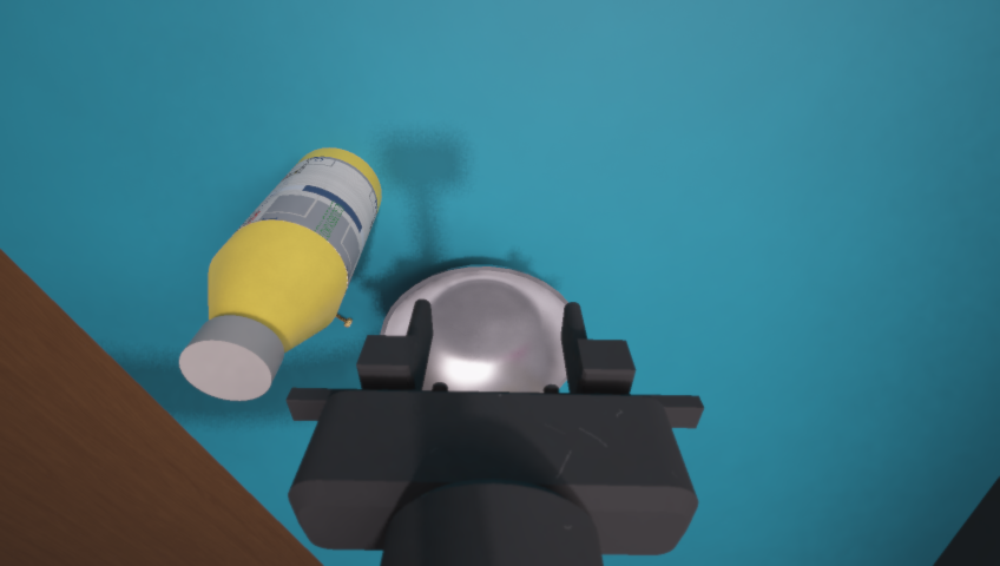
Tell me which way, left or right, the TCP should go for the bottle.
left
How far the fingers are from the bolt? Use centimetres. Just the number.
19.4
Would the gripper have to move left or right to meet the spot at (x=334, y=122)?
left
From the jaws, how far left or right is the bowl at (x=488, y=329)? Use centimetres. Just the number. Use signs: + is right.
-0.9
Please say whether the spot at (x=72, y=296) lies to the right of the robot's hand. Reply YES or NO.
NO
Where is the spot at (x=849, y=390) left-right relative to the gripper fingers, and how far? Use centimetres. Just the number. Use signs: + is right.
32.1
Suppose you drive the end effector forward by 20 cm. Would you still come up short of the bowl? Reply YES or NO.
NO
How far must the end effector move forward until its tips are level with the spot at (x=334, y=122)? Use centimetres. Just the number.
12.3
